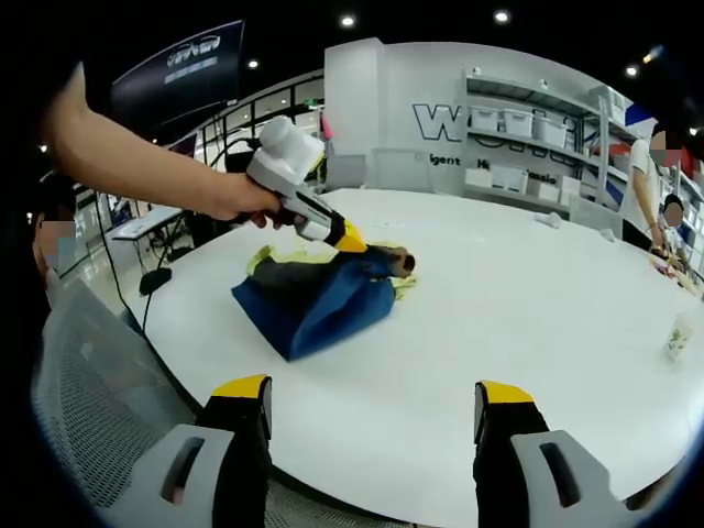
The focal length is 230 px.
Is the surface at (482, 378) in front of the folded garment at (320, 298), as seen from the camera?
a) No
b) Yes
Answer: b
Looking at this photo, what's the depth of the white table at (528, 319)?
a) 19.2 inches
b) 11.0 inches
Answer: b
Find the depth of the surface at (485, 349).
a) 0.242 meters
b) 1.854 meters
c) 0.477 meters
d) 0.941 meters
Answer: a
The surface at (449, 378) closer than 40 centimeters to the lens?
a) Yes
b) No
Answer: a
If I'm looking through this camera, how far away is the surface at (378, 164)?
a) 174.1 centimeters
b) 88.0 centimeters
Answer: a
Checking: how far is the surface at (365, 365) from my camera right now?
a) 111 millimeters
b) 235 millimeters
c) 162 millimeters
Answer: b
